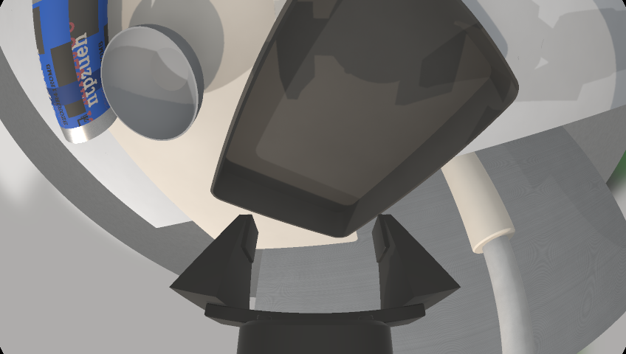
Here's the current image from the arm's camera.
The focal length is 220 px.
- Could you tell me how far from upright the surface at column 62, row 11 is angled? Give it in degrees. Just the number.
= 44
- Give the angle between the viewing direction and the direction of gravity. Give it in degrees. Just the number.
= 47
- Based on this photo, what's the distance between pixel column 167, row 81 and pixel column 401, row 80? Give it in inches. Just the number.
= 7
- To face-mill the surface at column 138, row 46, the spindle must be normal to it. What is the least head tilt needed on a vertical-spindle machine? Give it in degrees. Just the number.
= 41
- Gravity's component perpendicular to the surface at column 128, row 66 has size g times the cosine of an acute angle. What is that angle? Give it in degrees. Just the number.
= 46
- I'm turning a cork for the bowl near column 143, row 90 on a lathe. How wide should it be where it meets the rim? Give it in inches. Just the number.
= 3
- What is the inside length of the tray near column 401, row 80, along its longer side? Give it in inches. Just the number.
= 8
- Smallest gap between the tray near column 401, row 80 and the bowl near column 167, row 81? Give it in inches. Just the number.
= 1
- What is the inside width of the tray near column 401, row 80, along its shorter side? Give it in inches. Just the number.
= 5
